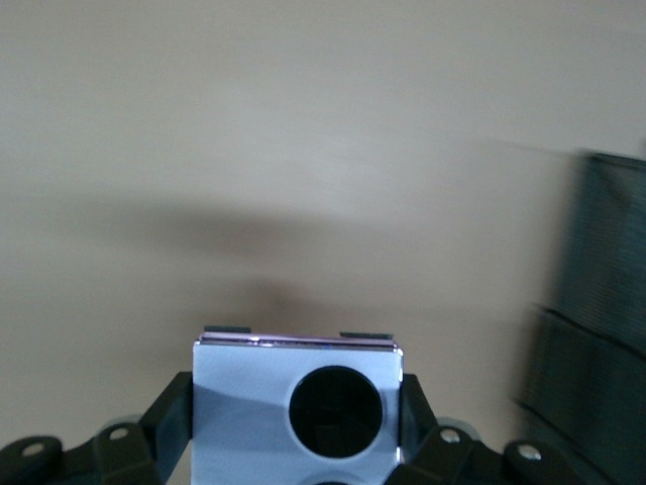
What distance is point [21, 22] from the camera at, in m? around 0.268 m
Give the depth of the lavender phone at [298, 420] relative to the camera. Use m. around 0.132 m
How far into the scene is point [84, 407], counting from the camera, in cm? around 30.6 cm
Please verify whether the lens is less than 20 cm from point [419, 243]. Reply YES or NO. NO
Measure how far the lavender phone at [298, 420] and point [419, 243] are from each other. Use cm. around 21.2 cm
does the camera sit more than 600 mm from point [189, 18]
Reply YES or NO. NO
